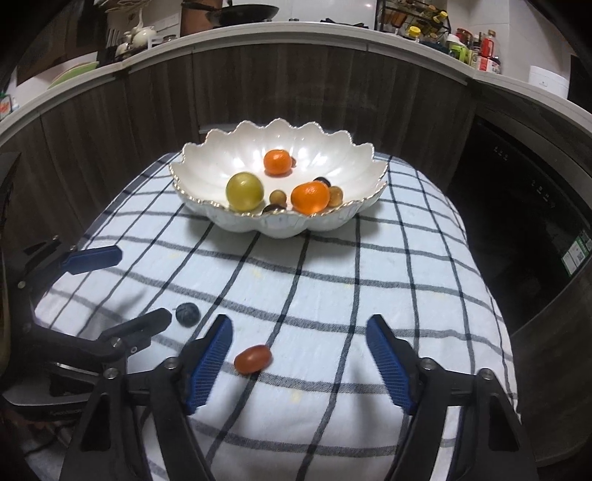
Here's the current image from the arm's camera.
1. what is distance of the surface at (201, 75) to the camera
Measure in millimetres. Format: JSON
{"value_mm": 565}
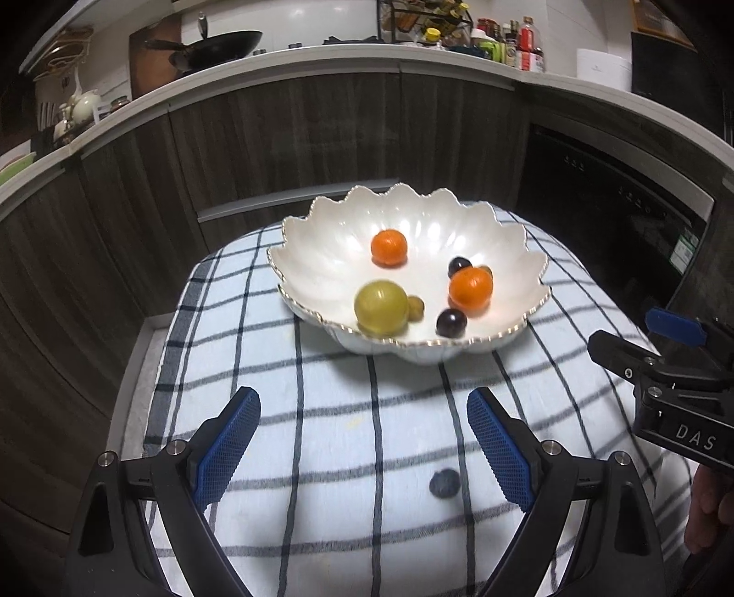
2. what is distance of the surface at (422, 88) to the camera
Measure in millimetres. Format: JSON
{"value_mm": 542}
